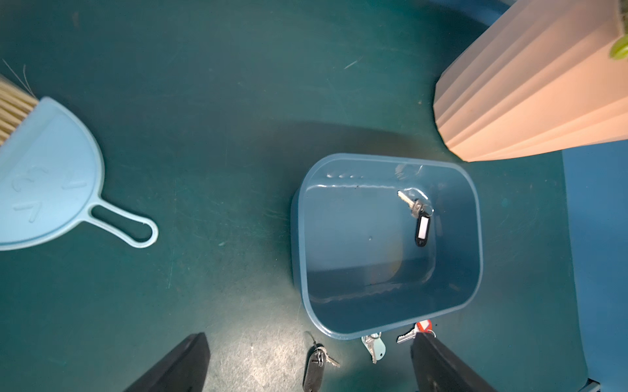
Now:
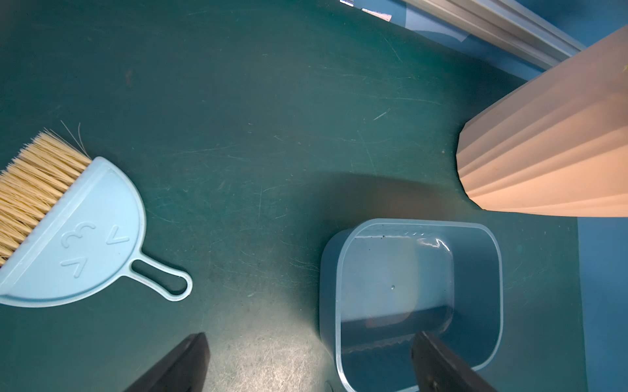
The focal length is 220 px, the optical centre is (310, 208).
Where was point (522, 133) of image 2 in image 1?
[493, 66]
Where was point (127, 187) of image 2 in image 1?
[81, 131]
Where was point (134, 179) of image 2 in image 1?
[88, 124]
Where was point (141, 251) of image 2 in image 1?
[101, 196]
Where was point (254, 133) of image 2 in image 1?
[216, 80]
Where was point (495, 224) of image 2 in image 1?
[477, 176]
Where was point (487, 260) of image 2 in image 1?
[466, 202]
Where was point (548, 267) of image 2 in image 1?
[535, 220]
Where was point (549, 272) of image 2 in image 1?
[536, 226]
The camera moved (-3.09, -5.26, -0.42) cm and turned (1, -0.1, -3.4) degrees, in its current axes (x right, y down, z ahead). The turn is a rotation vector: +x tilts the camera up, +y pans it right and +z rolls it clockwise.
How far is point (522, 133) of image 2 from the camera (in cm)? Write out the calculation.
Same point in image 1: (493, 66)
Lens distortion: small, but non-square pixels can throw off triangulation
Depth ≈ 26.0 cm
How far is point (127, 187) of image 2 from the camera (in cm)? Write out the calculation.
Same point in image 1: (81, 131)
Lens distortion: small
With the camera's turn undone = (81, 131) rotated by (-1, 0.1, 3.4) degrees = (88, 122)
Shift in y = 122 - 187 = -65 px
Pixels from centre = 122 - 208 = -86 px
Depth = (focal length × move down - pixels from centre × move ahead) / shift = (220 × (-5.26) - (-86) × (-0.42)) / (-65) = (-1157.2 - 36.12) / (-65) = -1193.32 / (-65) = 18.4 cm
